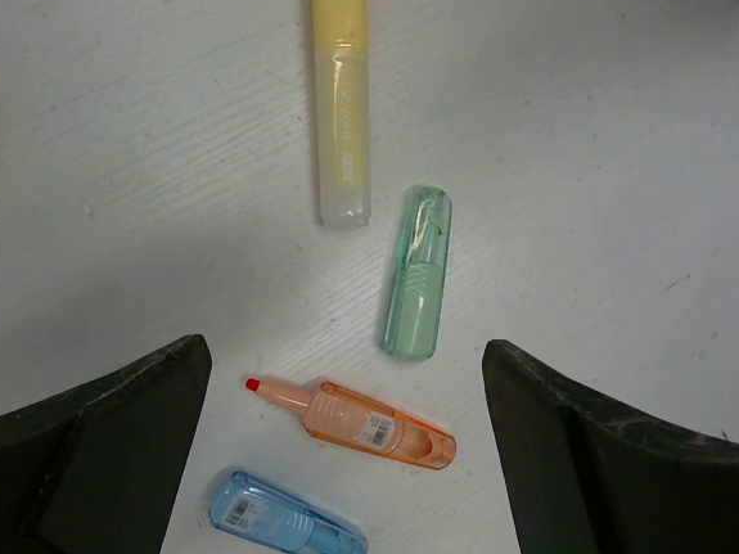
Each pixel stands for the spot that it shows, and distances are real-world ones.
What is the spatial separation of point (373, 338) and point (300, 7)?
157 mm

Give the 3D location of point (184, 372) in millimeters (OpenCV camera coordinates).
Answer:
(-48, 25, 130)

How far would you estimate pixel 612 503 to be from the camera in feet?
0.235

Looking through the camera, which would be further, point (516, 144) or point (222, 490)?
point (516, 144)

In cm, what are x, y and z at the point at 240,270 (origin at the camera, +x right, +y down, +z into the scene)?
(-5.8, -0.3, 22.9)

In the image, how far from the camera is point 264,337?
0.772ft

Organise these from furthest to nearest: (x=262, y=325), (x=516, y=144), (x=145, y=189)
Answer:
(x=516, y=144) → (x=262, y=325) → (x=145, y=189)

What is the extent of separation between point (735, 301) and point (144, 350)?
0.361 m

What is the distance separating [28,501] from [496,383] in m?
0.106

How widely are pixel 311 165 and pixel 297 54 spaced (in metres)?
0.049

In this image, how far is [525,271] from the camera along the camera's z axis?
0.278 m

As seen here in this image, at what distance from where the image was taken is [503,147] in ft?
0.872

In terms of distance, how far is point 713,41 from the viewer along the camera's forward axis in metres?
0.304

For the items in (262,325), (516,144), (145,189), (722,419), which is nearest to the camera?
(145,189)

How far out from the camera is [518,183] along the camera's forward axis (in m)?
0.271

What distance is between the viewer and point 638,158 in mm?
295

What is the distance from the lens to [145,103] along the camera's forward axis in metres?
0.209

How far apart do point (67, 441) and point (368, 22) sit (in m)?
0.218

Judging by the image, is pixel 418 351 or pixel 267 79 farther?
pixel 418 351

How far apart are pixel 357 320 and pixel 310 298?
2.7cm

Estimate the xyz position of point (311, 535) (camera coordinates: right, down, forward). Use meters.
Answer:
(-0.028, 0.126, 0.241)

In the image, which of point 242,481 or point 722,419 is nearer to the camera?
point 242,481

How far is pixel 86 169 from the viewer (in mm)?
204
